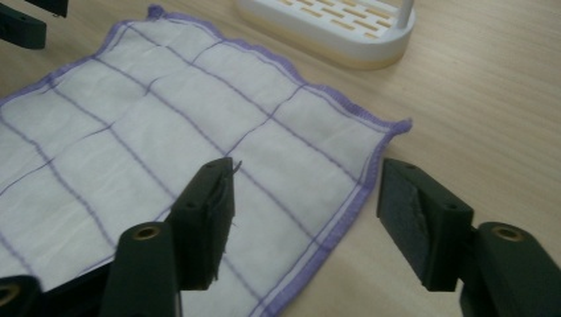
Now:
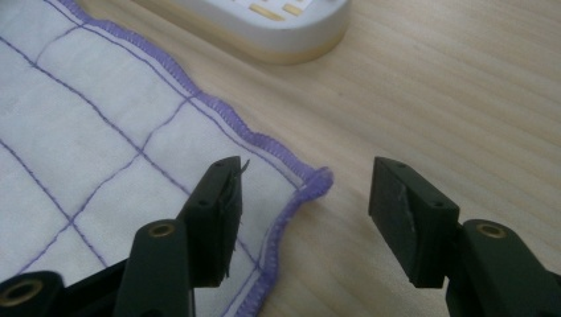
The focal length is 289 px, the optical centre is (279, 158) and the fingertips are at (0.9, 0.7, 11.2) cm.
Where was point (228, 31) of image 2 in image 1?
[329, 45]
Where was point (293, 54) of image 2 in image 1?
[373, 61]
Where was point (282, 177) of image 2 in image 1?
[373, 131]
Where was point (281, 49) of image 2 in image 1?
[366, 57]
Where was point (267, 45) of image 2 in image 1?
[357, 54]
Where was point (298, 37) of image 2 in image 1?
[378, 50]
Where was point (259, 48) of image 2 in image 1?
[350, 57]
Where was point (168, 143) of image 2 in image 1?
[291, 111]
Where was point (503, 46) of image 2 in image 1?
[516, 63]
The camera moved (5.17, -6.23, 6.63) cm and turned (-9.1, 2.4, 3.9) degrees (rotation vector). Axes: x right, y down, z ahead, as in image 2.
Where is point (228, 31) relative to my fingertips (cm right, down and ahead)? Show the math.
Match in image 1: (329, 45)
Lens distortion: small
Without the rotation = (329, 45) rotated by (9.1, -2.4, -3.9) degrees = (310, -14)
Parallax in x = 310 - 228 = 82 px
Pixels from centre = 310 - 279 = 31 px
Depth = (focal length * move right - pixels from centre * move ahead) / parallax = (289 * 5.17 - 31 * 6.63) / 82 = (1494.13 - 205.53) / 82 = 1288.6 / 82 = 15.7 cm
Right of the camera = (x - centre x) * depth / focal length = (228 - 279) * 15.7 / 289 = -2.8 cm
Down from the camera = (y - centre y) * depth / focal length = (31 - 158) * 15.7 / 289 = -6.9 cm
From the fingertips = (right, down, depth) - fingertips = (-2.8, -6.9, 15.7) - (0.9, 0.7, 11.2) = (-3.7, -7.6, 4.5) cm
Between the fingers? no
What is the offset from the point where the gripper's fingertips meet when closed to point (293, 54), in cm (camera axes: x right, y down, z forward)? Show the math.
Match in image 1: (373, 61)
Lens distortion: small
Without the rotation = (373, 61) rotated by (9.1, -2.4, -3.9) degrees = (357, 2)
Parallax in x = 357 - 293 = 64 px
Pixels from centre = 357 - 279 = 78 px
Depth = (focal length * move right - pixels from centre * move ahead) / parallax = (289 * 5.17 - 78 * 6.63) / 64 = (1494.13 - 517.14) / 64 = 976.99 / 64 = 15.3 cm
Right of the camera = (x - centre x) * depth / focal length = (293 - 279) * 15.3 / 289 = 0.7 cm
Down from the camera = (y - centre y) * depth / focal length = (54 - 158) * 15.3 / 289 = -5.5 cm
From the fingertips = (right, down, depth) - fingertips = (0.7, -5.5, 15.3) - (0.9, 0.7, 11.2) = (-0.2, -6.2, 4.1) cm
Between the fingers? no
